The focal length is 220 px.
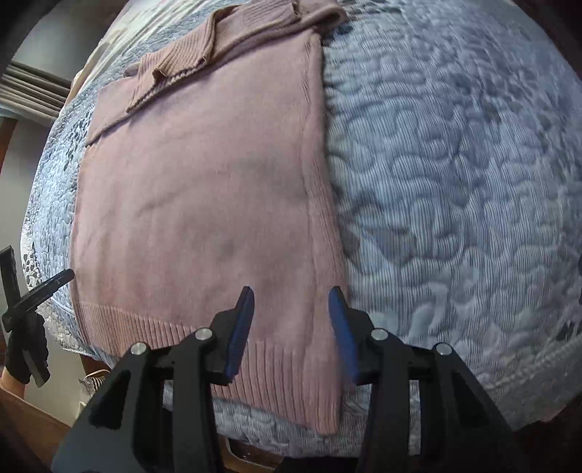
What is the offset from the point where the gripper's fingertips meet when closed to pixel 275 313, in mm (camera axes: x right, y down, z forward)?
(-13, 16, 19)

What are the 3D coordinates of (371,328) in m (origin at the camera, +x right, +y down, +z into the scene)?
(0.032, 0.037, 0.081)

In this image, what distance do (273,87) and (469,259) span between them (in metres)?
0.203

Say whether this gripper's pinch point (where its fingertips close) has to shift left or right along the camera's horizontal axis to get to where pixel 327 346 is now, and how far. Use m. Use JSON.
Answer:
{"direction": "right", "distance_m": 0.023}

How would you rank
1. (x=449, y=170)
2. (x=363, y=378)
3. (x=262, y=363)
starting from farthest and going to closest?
1. (x=262, y=363)
2. (x=449, y=170)
3. (x=363, y=378)

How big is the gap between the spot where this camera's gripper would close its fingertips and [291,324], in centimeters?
2.7

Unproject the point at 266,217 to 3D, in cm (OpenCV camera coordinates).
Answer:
(-1.7, -1.4, 15.2)

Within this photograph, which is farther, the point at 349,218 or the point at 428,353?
the point at 349,218

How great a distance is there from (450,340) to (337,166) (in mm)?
146

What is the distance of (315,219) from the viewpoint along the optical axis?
140 millimetres

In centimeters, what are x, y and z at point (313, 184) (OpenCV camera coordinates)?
(1.4, -3.5, 14.1)

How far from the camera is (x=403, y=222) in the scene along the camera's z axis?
0.128 m

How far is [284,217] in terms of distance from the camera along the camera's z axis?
5.84 inches

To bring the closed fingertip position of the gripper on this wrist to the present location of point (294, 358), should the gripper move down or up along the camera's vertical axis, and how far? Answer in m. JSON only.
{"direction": "down", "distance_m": 0.049}

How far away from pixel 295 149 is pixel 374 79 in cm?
9.2

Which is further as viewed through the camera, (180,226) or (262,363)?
(180,226)

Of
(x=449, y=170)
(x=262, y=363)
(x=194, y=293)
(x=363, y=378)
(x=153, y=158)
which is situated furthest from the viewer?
(x=153, y=158)

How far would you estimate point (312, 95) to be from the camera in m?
0.144

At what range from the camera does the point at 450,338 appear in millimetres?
112

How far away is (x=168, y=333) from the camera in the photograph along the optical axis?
0.173m

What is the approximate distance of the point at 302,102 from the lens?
0.486ft

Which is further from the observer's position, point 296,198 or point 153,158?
point 153,158

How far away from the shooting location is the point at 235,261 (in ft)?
0.522

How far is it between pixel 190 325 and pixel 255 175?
0.137m

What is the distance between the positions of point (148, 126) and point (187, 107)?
0.071 m

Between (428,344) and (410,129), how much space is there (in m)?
0.150

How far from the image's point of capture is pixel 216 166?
0.557ft
